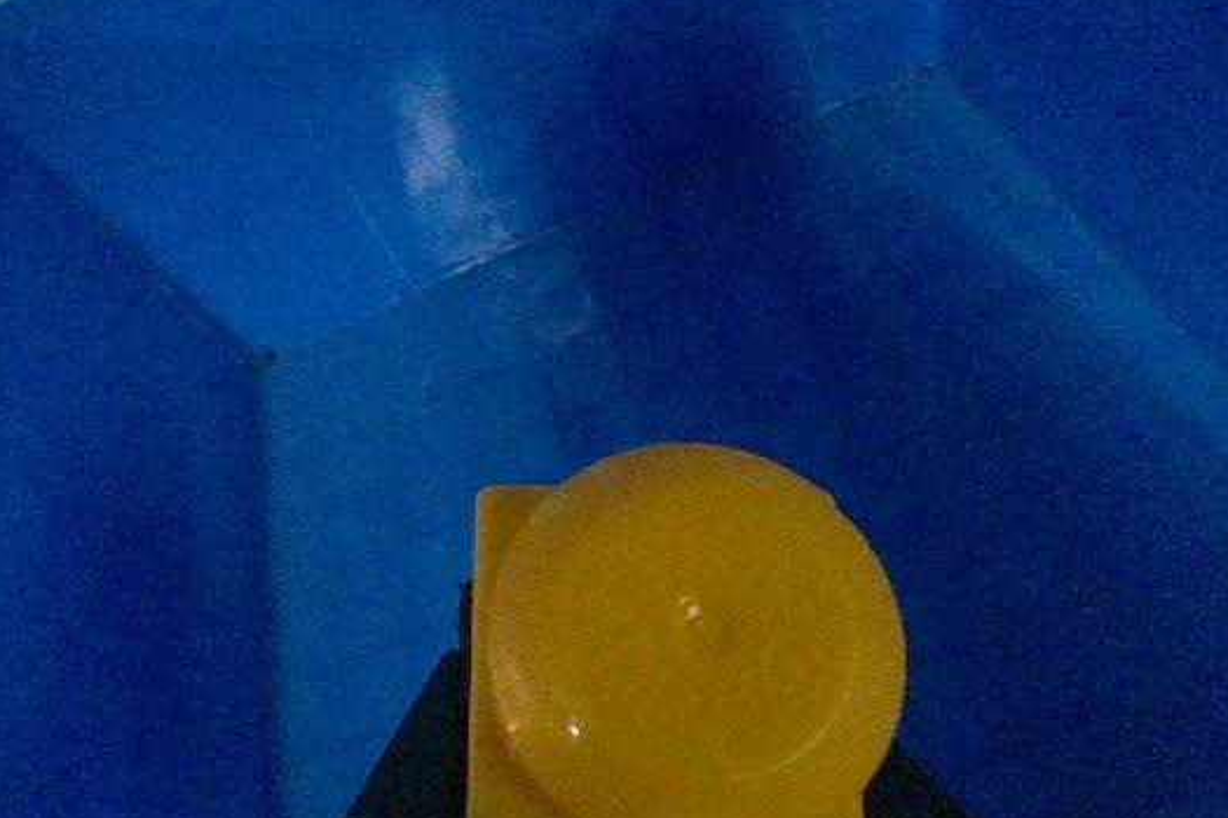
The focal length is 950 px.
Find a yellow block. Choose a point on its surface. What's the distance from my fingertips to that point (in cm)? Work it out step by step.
Where the fingertips would meet: at (615, 692), depth ≈ 10.0 cm
Yellow block: at (671, 716), depth ≈ 6.4 cm
Forward = object depth - fingertip depth = 6.4 - 10.0 = -3.6 cm
Right of the fingertips ≈ 0.1 cm
Down from the fingertips ≈ -0.6 cm
Straight-line distance = √(forward² + right² + down²) = √((-3.6)² + 0.1² + (-0.6)²) = 3.7 cm
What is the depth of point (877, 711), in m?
0.065
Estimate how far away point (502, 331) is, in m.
0.377
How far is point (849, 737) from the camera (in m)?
0.064
